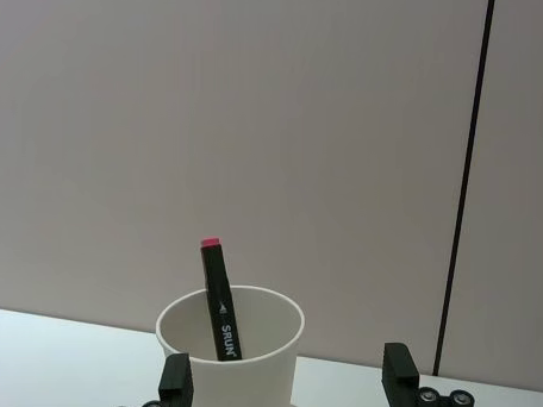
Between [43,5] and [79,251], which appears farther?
[79,251]

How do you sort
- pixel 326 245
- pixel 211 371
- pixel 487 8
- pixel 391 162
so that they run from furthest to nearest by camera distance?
1. pixel 326 245
2. pixel 391 162
3. pixel 487 8
4. pixel 211 371

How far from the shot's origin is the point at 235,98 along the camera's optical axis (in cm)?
37.8

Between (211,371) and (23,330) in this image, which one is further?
(23,330)

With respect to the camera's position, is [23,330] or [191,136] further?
[23,330]

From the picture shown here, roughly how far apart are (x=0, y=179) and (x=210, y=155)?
0.739 feet

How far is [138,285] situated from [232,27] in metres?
0.262

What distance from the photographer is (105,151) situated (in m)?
0.425

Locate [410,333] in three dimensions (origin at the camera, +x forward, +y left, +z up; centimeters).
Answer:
(41.3, -12.4, -11.7)

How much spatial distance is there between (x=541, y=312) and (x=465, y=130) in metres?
0.168

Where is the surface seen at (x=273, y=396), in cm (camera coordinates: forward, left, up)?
(26.7, -0.1, -11.3)

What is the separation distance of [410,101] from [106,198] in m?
0.283

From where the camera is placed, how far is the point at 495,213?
35.9 centimetres

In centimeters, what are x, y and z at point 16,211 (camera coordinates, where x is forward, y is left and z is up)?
(47.4, 25.8, -0.8)

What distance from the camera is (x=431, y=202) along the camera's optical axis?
0.369m

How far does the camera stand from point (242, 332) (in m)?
0.323

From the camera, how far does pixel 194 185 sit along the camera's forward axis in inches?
16.33

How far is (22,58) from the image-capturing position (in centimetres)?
41.3

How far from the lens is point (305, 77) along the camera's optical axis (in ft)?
1.178

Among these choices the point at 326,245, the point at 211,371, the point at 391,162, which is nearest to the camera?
the point at 211,371

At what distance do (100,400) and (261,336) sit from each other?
0.554ft

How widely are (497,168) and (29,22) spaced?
0.394 m

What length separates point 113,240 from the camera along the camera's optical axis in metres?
0.458
